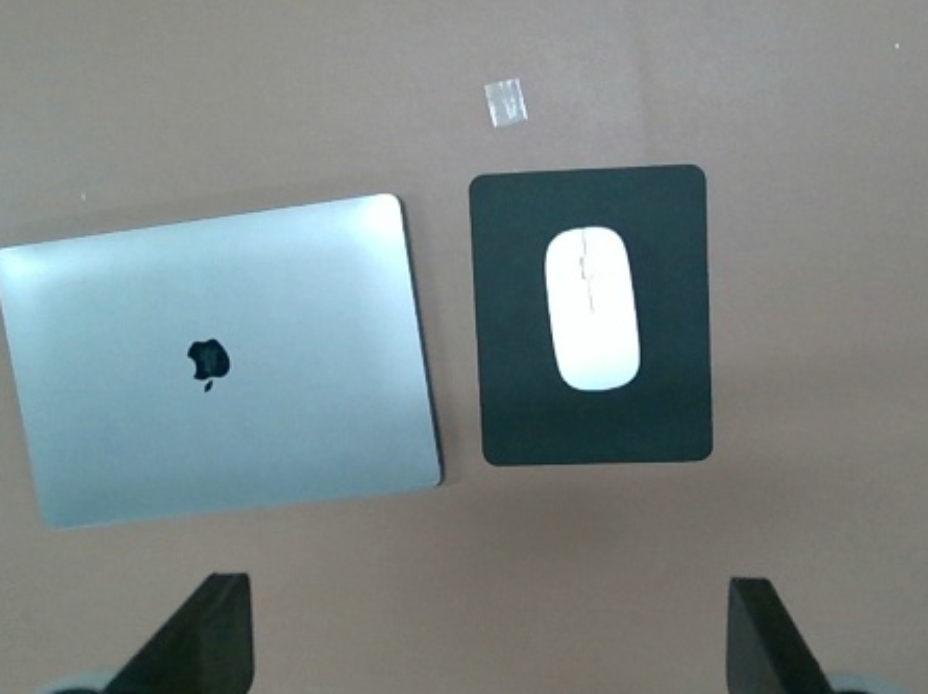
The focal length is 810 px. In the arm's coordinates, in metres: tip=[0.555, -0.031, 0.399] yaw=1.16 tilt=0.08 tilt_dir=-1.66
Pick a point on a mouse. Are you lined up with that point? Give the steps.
Mouse: pixel (589, 276)
Where the gripper would land: (573, 313)
Gap right in the picture ~ 0.011 m
Gap up in the picture ~ 0.025 m
Picture right, in the arm's axes = (cos(yaw), sin(yaw)) = (cos(1.16), sin(1.16)) = (0.399, 0.917)
Picture up, in the arm's axes = (-sin(yaw), cos(yaw)) = (-0.917, 0.399)
Move = gap right * picture right + gap up * picture up = 0.011 * (0.399, 0.917) + 0.025 * (-0.917, 0.399) = (-0.019, 0.020) m
Goal = tip + move = (0.555, -0.031) + (-0.019, 0.020) = (0.536, -0.011) m
Length of the move = sqrt((-0.019)**2 + 0.020**2) = 0.028 m
Lined up (within 0.02 m)? 0.028 >= 0.02, so no
